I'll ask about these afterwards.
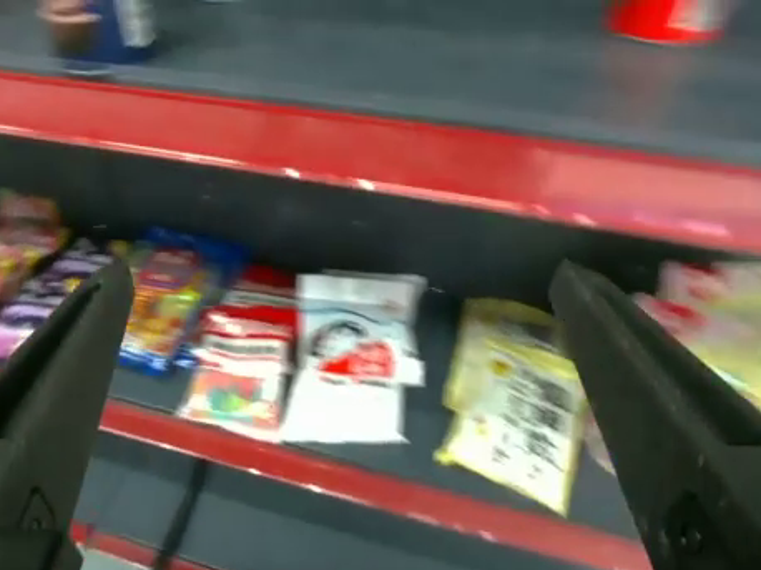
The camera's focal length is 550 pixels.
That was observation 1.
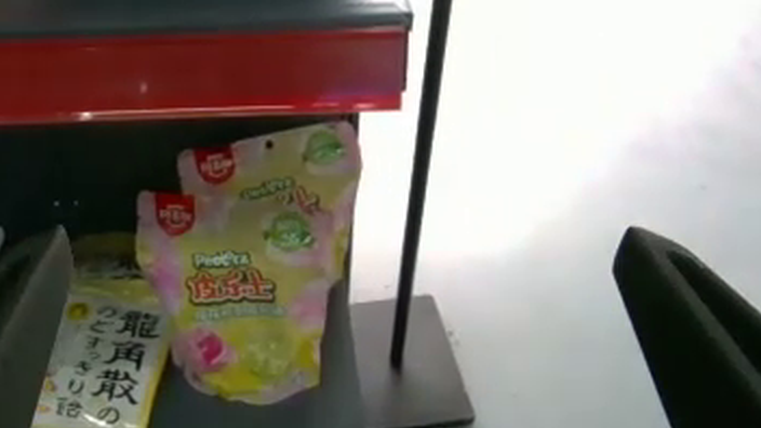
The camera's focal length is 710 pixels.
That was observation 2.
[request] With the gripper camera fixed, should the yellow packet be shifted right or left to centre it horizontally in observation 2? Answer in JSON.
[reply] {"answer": "right"}
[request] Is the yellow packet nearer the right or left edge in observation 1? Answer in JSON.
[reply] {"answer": "right"}
